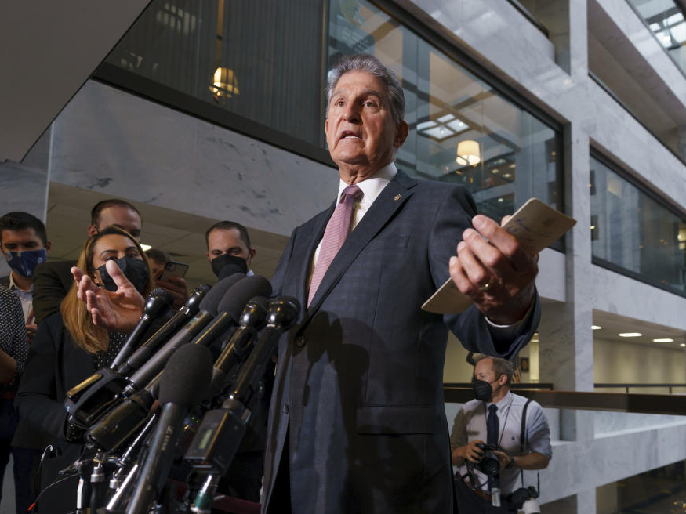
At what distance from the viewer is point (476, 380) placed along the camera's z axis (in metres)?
3.28

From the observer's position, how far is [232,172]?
407 cm

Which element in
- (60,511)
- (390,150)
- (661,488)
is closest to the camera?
(390,150)

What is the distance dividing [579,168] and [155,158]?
652 cm

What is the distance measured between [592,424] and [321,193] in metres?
2.89

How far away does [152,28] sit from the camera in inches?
151

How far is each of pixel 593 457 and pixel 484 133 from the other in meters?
5.45

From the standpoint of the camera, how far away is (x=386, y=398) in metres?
0.82

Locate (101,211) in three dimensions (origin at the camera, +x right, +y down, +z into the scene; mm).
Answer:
(-1062, -202, 2501)

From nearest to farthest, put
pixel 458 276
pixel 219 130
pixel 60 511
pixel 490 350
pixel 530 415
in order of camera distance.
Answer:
1. pixel 458 276
2. pixel 490 350
3. pixel 60 511
4. pixel 530 415
5. pixel 219 130

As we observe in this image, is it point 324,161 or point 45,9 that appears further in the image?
point 324,161

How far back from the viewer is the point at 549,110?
25.8ft

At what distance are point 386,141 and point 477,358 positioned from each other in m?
2.75

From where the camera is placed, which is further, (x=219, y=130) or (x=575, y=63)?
(x=575, y=63)

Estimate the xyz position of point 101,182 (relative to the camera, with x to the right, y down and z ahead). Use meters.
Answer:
(-1.44, -0.45, 3.39)

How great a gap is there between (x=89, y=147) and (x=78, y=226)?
1.48 metres

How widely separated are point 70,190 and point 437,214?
304cm

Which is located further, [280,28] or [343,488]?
[280,28]

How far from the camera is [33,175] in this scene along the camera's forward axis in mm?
3065

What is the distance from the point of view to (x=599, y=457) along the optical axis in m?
2.08

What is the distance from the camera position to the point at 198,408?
2.49 ft

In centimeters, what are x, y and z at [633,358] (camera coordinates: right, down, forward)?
(801, 279, 1540)

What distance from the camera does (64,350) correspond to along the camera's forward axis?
5.24 ft
